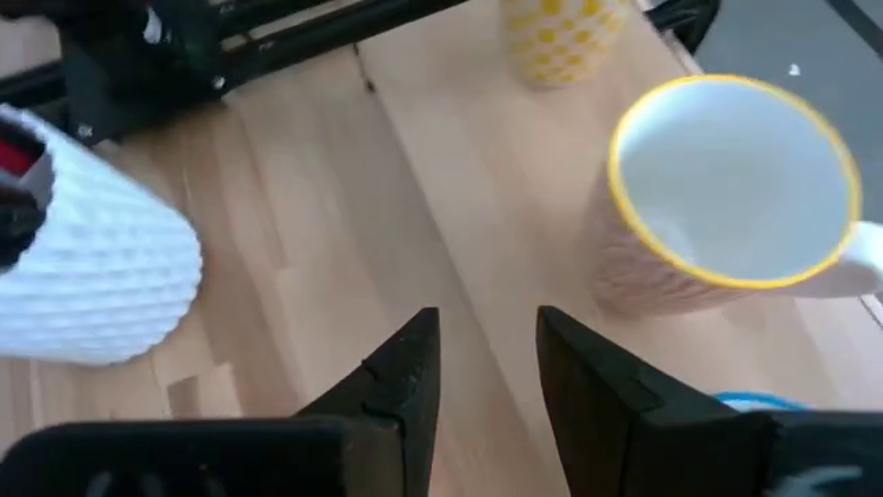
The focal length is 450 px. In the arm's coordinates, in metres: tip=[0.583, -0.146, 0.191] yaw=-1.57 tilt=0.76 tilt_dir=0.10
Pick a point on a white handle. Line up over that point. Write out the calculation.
White handle: at (850, 278)
Spot straight below the gripper: (492, 394)
Gap right in the picture ≈ 0.135 m
Gap up in the picture ≈ 0.031 m
Picture right, in the arm's axes = (cos(yaw), sin(yaw)) = (cos(-1.57), sin(-1.57)) = (0.001, -1.000)
Picture up, in the arm's axes = (-sin(yaw), cos(yaw)) = (1.000, 0.001)
Move = gap right × picture right + gap up × picture up = 0.135 × (0.001, -1.000) + 0.031 × (1.000, 0.001) = (0.031, -0.135) m
Goal = tip + move = (0.583, -0.146) + (0.031, -0.135) = (0.614, -0.281) m
Length of the move = √(0.031² + (-0.135)²) = 0.139 m
Lined up to begin with (within 0.02 m)? 0.139 ≥ 0.02, so no
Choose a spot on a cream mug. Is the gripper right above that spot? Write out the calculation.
Cream mug: at (694, 246)
Spot straight below the gripper: (492, 394)
Gap right in the picture ≈ 0.105 m
Gap up in the picture ≈ 0.067 m
Picture right, in the arm's axes = (cos(yaw), sin(yaw)) = (cos(-1.57), sin(-1.57)) = (0.001, -1.000)
Picture up, in the arm's axes = (-sin(yaw), cos(yaw)) = (1.000, 0.001)
Move = gap right × picture right + gap up × picture up = 0.105 × (0.001, -1.000) + 0.067 × (1.000, 0.001) = (0.067, -0.105) m
Goal = tip + move = (0.583, -0.146) + (0.067, -0.105) = (0.650, -0.251) m
Length of the move = √(0.067² + (-0.105)²) = 0.125 m
Lined up (within 0.02 m)? 0.125 ≥ 0.02, so no
